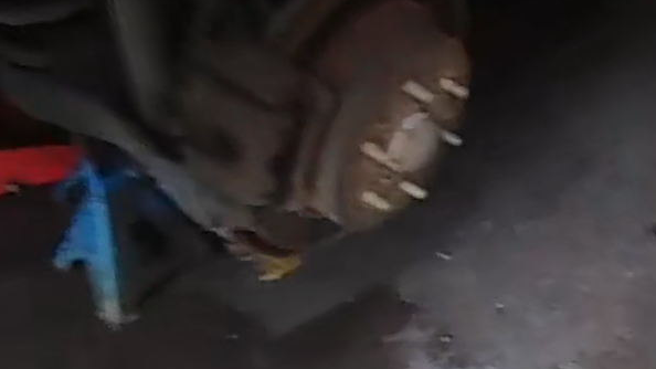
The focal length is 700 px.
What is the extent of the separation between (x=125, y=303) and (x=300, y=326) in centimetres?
25.3

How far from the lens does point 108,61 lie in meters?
0.715

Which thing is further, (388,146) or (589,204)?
(589,204)

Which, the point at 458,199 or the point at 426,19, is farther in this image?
the point at 458,199

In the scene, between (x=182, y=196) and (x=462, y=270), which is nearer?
(x=182, y=196)

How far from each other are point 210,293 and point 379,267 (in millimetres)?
261

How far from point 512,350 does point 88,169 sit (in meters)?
0.644

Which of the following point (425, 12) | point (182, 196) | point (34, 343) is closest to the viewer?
point (425, 12)

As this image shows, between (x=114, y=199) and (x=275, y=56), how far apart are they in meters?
0.507

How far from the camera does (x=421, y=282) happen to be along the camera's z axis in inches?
43.25

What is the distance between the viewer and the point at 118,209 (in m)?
1.011

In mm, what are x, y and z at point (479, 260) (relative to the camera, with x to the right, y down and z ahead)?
(246, 123, 1123)

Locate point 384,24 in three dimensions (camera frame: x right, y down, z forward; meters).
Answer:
(0.053, -0.149, 0.649)

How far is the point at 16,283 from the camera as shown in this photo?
3.446 ft

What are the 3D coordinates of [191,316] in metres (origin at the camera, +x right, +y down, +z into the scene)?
(-0.197, 0.191, 1.037)

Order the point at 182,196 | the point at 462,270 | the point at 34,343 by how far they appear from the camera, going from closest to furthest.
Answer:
the point at 182,196 → the point at 34,343 → the point at 462,270

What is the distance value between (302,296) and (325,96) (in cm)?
52.5

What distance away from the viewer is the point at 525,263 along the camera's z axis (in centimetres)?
111.8

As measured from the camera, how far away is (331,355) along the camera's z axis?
101.3 centimetres

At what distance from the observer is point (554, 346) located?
1.009 metres

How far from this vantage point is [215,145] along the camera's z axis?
611mm

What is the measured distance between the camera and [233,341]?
101.9 cm

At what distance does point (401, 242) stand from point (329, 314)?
169 millimetres
